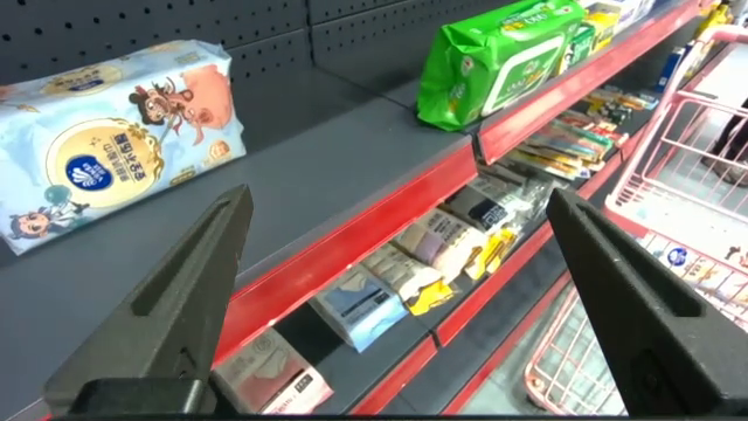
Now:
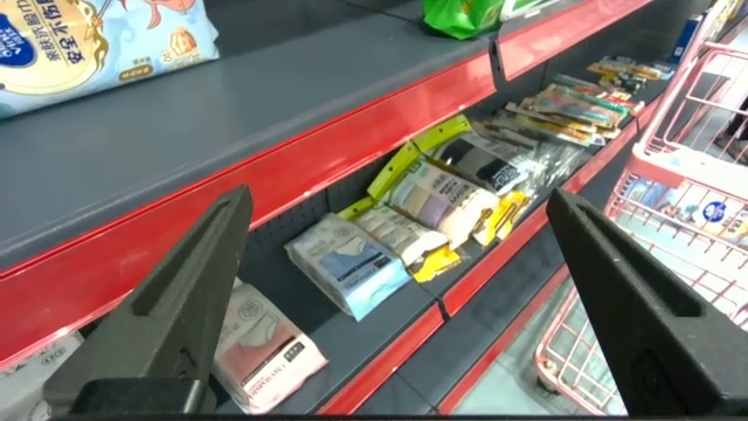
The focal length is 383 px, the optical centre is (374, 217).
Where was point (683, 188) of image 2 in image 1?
[648, 238]
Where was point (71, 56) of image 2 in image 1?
[137, 176]
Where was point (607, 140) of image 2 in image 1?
[592, 173]
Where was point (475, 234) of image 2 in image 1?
[466, 269]
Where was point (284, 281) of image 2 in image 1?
[293, 313]
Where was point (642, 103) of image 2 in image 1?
[626, 135]
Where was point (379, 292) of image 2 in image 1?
[379, 326]
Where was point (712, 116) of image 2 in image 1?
[700, 134]
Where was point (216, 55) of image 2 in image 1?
[244, 152]
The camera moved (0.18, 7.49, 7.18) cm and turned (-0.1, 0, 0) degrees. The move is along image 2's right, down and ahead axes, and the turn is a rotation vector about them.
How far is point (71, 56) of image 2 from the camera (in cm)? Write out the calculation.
Match in image 1: (137, 176)
Lens distortion: small
With the camera's turn undone = (137, 176) rotated by (0.1, 0, 0) degrees = (137, 175)
Disparity in y = 175 - 56 = 119 px
Pixels from centre = 175 - 217 = -42 px
Depth = (focal length * move down - pixels from centre * move ahead) / disparity = (383 * 7.49 - (-42) * 7.18) / 119 = (2868.67 - (-301.56)) / 119 = 3170.23 / 119 = 26.6 cm
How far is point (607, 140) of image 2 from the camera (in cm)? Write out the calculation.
Match in image 1: (592, 173)
Lens distortion: small
With the camera's turn undone = (592, 173) rotated by (0.1, 0, 0) degrees = (592, 172)
Disparity in y = 172 - 140 = 32 px
Pixels from centre = 172 - 217 = -45 px
Depth = (focal length * move down - pixels from centre * move ahead) / disparity = (383 * 7.49 - (-45) * 7.18) / 32 = (2868.67 - (-323.1)) / 32 = 3191.77 / 32 = 99.7 cm
